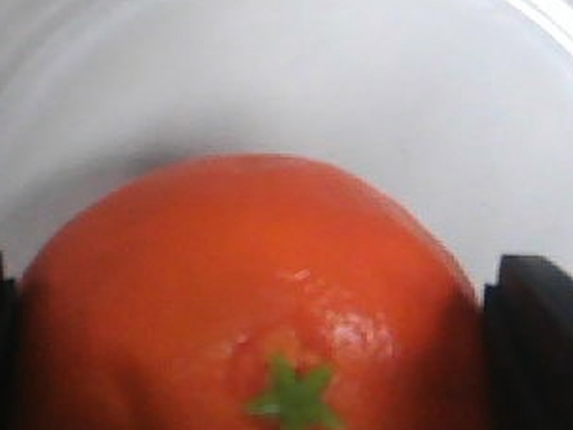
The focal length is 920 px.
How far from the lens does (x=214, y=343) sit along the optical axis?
0.102 m

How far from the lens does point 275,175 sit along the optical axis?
0.118 meters

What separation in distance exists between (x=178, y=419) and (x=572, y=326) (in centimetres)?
4.1

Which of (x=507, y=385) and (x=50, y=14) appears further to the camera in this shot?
(x=50, y=14)

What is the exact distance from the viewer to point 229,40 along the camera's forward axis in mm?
186

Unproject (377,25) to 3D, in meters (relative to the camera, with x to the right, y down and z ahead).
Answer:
(0.019, -0.040, 0.195)

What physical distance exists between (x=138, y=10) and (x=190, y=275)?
9.2cm

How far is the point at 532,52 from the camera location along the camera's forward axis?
0.667 ft

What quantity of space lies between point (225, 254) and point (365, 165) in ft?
0.293

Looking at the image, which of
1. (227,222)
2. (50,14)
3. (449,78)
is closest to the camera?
(227,222)

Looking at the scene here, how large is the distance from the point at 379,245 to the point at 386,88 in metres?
0.088

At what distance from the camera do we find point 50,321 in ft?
0.363

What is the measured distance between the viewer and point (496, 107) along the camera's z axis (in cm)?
20.1

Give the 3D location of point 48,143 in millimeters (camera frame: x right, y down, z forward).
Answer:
(-45, -14, 175)

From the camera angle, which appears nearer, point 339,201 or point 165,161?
point 339,201

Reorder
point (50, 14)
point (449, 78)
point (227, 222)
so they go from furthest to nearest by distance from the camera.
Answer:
point (449, 78) > point (50, 14) > point (227, 222)

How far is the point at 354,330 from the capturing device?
4.11 inches

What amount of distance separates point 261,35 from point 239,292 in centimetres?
9.6

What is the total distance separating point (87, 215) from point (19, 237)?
0.056 meters

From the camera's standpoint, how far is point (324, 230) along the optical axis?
0.362ft

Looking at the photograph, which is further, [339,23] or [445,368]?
[339,23]

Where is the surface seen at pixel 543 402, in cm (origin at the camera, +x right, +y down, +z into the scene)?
(2.7, 2.0, 10.4)

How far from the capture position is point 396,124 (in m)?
0.194
